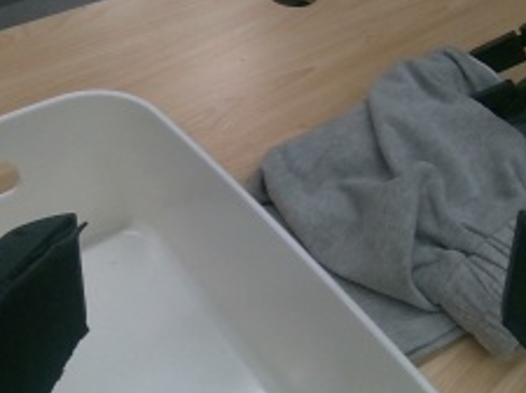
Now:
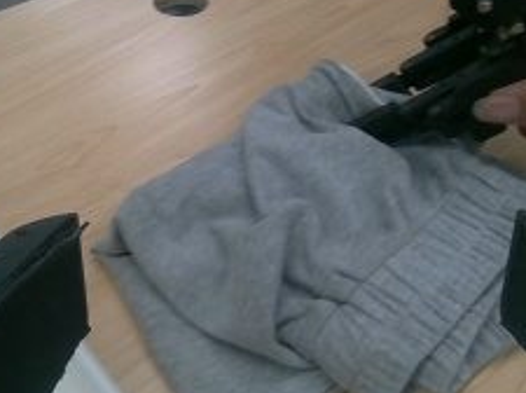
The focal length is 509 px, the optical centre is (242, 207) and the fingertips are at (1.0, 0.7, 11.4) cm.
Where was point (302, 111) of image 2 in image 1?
[426, 82]
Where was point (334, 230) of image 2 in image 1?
[456, 194]
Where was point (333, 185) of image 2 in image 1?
[453, 155]
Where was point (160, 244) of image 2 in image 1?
[297, 196]
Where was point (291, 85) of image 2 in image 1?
[413, 61]
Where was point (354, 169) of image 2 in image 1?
[470, 143]
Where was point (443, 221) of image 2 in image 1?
out of view
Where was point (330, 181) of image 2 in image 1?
[451, 151]
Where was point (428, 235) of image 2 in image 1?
out of view
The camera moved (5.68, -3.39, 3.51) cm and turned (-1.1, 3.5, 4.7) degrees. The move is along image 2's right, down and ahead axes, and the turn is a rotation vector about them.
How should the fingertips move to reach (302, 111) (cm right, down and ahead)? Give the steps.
Same point in image 1: (426, 82)
Lens distortion: small
With the camera's turn undone = (426, 82) rotated by (1.1, -3.5, -4.7) degrees = (381, 61)
Parallax in x = 381 − 302 = 79 px
Pixels from centre = 381 − 242 = 139 px
Depth = (focal length × move right − pixels from centre × move ahead) ÷ parallax = (509 × 5.68 − 139 × 3.51) ÷ 79 = (2891.12 − 487.89) ÷ 79 = 2403.23 ÷ 79 = 30.4 cm
Right of the camera = (x − centre x) × depth ÷ focal length = (302 − 242) × 30.4 ÷ 509 = 3.6 cm
Down from the camera = (y − centre y) × depth ÷ focal length = (111 − 207) × 30.4 ÷ 509 = -5.7 cm
From the fingertips = (right, down, depth) − fingertips = (3.6, -5.7, 30.4) − (1.0, 0.7, 11.4) = (2.6, -6.4, 19.0) cm
Between the fingers? no
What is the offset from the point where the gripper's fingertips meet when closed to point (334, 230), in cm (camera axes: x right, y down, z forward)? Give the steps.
Same point in image 1: (456, 194)
Lens distortion: small
With the camera's turn undone = (456, 194) rotated by (1.1, -3.5, -4.7) degrees = (418, 169)
Parallax in x = 418 − 334 = 84 px
Pixels from centre = 418 − 242 = 176 px
Depth = (focal length × move right − pixels from centre × move ahead) ÷ parallax = (509 × 5.68 − 176 × 3.51) ÷ 84 = (2891.12 − 617.76) ÷ 84 = 2273.36 ÷ 84 = 27.1 cm
Right of the camera = (x − centre x) × depth ÷ focal length = (334 − 242) × 27.1 ÷ 509 = 4.9 cm
Down from the camera = (y − centre y) × depth ÷ focal length = (230 − 207) × 27.1 ÷ 509 = 1.2 cm
From the fingertips = (right, down, depth) − fingertips = (4.9, 1.2, 27.1) − (1.0, 0.7, 11.4) = (3.9, 0.5, 15.7) cm
Between the fingers? no
